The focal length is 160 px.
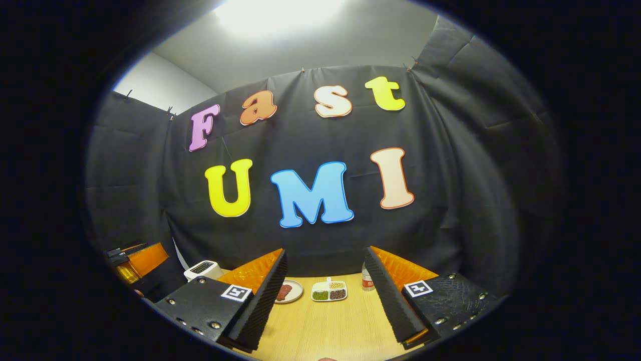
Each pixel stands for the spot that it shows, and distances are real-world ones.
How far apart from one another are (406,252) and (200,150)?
1.356 m

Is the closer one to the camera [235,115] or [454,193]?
[454,193]

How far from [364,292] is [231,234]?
2.453 feet

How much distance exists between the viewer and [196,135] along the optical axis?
2.604ft

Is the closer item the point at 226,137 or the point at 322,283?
the point at 322,283

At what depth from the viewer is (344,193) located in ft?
2.356

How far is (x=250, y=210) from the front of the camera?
0.745m

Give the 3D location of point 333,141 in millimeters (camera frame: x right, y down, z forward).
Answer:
(57, -229, 734)

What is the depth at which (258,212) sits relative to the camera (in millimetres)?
742

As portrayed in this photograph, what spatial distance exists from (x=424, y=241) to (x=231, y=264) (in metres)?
1.091

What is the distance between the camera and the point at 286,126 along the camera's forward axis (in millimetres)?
754

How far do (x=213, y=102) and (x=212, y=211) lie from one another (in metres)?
0.854

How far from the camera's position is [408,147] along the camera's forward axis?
69.4cm

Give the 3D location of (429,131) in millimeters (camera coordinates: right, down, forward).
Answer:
(580, -319, 671)

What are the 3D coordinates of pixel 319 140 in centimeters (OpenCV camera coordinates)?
(-0.6, -23.9, 73.9)

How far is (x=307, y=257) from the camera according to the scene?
2.370 ft

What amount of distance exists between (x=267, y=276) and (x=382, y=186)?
692 millimetres

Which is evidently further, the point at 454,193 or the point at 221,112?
the point at 221,112

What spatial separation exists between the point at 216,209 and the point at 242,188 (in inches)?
8.69

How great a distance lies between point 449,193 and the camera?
24.10 inches

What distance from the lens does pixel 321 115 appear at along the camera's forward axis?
744 mm
